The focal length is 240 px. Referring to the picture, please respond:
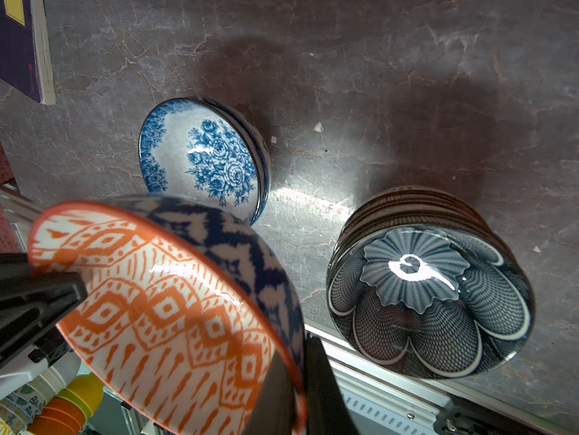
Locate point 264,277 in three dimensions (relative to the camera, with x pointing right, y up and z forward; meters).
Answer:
(-0.008, -0.018, 0.078)

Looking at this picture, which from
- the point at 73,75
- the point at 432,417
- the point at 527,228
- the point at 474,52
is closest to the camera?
the point at 474,52

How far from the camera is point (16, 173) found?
1.395 feet

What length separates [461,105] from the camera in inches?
7.28

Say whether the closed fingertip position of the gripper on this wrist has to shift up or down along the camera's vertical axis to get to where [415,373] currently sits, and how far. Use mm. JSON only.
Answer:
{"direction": "down", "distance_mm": 54}

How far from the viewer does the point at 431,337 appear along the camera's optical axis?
18.1cm

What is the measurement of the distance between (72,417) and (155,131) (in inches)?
29.97

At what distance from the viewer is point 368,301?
0.198 metres

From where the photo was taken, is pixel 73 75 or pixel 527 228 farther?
pixel 73 75

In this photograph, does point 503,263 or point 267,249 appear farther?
point 503,263

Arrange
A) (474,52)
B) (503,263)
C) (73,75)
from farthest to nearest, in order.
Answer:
(73,75), (474,52), (503,263)

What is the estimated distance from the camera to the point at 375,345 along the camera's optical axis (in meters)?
0.184

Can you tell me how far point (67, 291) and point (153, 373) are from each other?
2.38 inches

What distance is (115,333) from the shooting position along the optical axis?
0.130 m

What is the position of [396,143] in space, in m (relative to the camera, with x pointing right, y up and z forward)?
(0.094, 0.061, 0.212)

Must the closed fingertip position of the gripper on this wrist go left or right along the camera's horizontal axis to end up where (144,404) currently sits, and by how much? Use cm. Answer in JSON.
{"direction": "left", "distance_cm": 7.8}

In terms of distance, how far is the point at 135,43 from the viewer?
255mm

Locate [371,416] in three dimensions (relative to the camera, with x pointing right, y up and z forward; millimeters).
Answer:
(128, -286, 378)

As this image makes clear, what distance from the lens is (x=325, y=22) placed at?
19.2 centimetres

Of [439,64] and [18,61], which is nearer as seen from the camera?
[439,64]

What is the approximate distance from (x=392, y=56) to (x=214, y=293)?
8.14 inches

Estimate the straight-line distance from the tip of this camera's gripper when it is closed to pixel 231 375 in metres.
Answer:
0.061

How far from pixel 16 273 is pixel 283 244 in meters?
0.224

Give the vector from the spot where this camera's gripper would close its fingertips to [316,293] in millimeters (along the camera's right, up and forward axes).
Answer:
(32, -41, 217)

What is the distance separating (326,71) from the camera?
0.207m

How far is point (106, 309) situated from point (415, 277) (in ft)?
0.665

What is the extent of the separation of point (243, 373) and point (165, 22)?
0.950 feet
